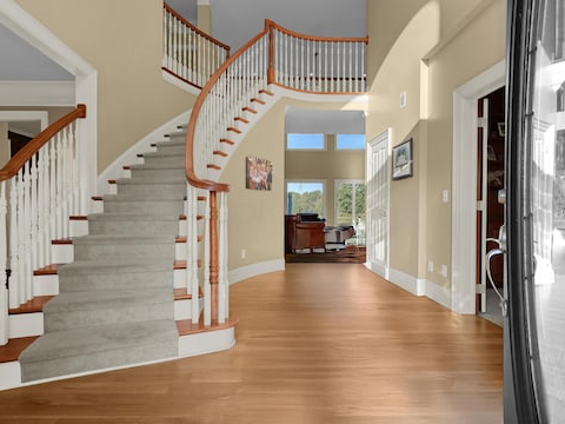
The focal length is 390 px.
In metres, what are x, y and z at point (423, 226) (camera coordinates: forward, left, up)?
(4.31, -1.53, -0.16)

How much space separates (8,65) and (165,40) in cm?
200

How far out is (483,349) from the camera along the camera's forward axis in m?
2.68

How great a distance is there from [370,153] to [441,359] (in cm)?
425

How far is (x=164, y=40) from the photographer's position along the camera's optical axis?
17.6ft

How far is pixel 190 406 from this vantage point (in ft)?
6.07

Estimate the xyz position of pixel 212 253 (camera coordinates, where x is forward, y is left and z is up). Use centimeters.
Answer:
(268, 49, -29)

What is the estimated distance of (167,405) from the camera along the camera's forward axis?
6.09 feet

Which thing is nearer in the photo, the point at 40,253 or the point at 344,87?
the point at 40,253

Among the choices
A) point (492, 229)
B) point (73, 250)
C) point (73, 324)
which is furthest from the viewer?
point (492, 229)

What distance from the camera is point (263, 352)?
2540 millimetres

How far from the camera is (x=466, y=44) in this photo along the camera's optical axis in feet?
11.5

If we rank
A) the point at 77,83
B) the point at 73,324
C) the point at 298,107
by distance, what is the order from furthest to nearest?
the point at 298,107
the point at 77,83
the point at 73,324

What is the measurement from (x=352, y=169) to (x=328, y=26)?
15.6ft

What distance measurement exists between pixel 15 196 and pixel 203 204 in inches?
64.6

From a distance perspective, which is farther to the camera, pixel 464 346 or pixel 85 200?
pixel 85 200

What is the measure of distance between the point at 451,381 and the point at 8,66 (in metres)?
5.75

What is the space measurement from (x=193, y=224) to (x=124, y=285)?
2.42 feet

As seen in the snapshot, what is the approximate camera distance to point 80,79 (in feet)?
12.4

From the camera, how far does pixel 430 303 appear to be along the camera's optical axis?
398 cm

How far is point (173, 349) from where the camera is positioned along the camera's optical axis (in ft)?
8.08

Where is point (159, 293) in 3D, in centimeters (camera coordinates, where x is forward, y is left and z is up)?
(274, 88, -58)

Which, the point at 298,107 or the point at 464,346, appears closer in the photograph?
the point at 464,346
